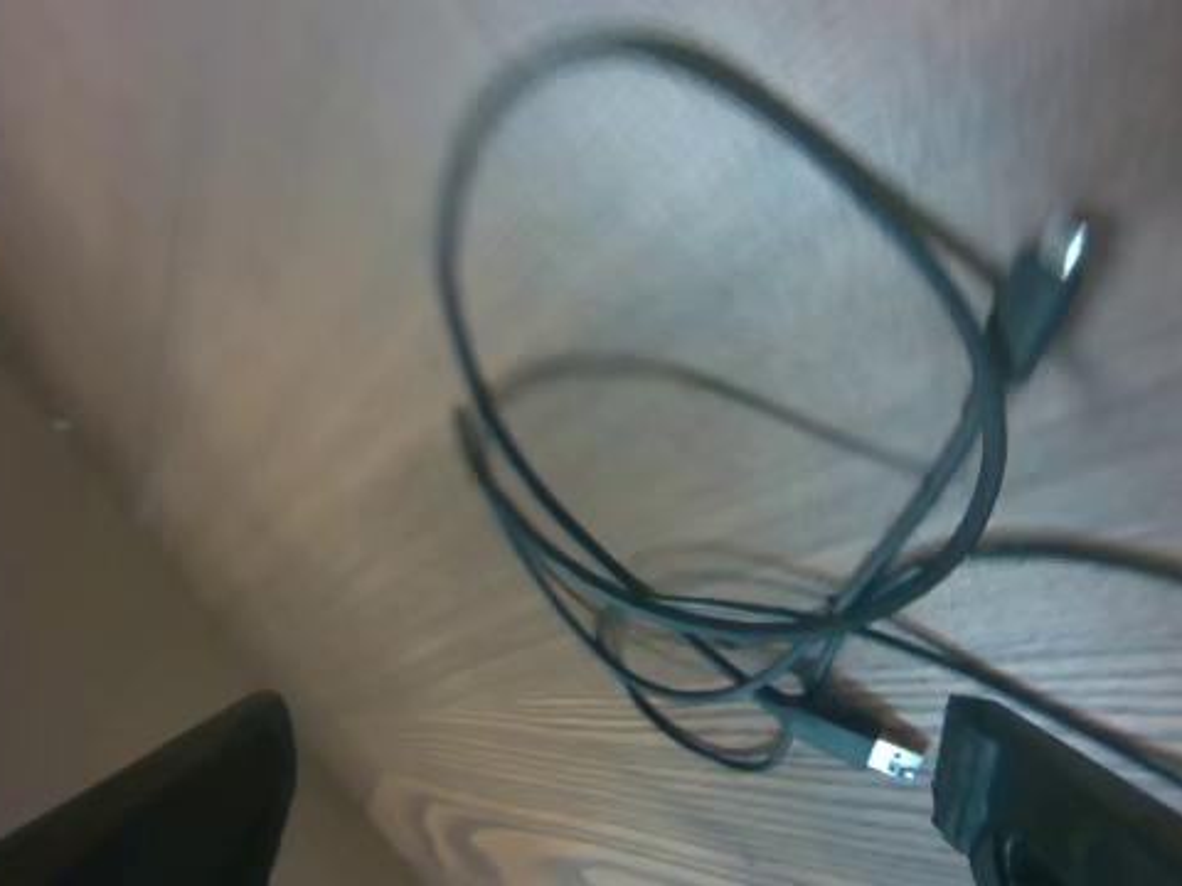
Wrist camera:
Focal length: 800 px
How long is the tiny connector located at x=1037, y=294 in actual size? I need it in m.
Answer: 0.029 metres
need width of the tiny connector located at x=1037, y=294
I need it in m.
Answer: 0.012 metres
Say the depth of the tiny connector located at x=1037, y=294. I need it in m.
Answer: 0.142 metres
